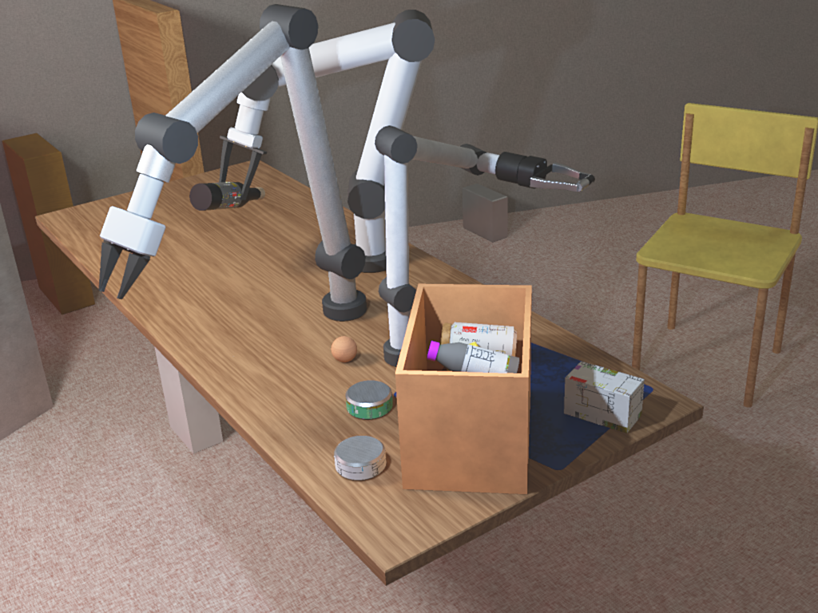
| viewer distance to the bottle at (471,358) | 1.54 metres |
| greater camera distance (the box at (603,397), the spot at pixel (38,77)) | The spot at pixel (38,77) |
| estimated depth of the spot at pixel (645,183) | 4.80 metres |
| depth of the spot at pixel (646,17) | 4.42 metres |
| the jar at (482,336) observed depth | 1.68 metres |
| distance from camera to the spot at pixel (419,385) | 1.50 metres |
